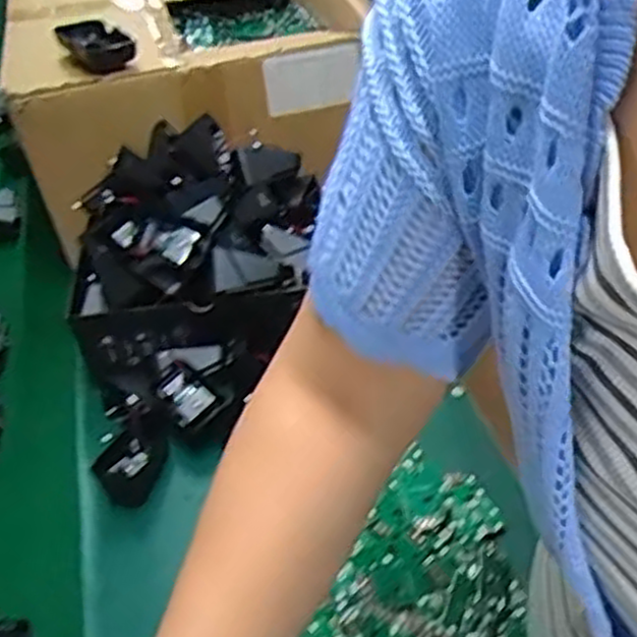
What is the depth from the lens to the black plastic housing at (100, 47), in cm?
78.8
